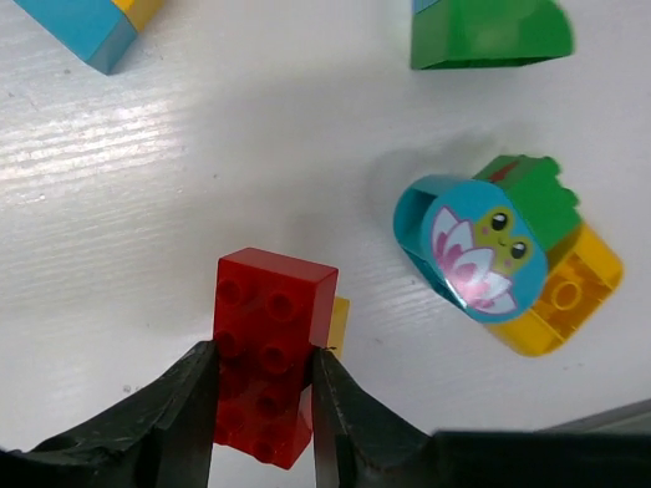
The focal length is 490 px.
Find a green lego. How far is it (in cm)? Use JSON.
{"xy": [456, 34], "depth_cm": 16.1}
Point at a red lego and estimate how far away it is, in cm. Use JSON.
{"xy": [274, 299], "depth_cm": 13.4}
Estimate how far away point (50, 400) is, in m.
0.216
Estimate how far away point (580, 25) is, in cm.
19.5
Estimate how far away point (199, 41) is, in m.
0.179
